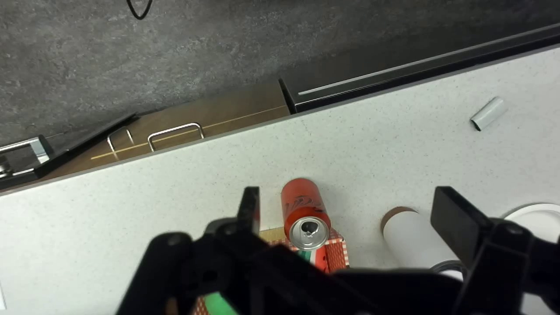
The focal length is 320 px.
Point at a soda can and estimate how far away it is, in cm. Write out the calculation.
Location: (306, 218)
Edge pixels: (284, 222), (323, 207)
Span in the image = sqrt((323 - 284)^2 + (222 - 207)^2) = 42 px
Physical span: about 6.0 cm
Distance from the camera = focal length * physical span / span in the image = 320 * 6.0 / 42 = 45.7 cm
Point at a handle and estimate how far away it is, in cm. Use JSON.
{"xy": [150, 142], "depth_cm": 63.5}
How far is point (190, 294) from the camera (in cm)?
10.9
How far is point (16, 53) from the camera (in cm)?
131.6
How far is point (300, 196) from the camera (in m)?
0.488
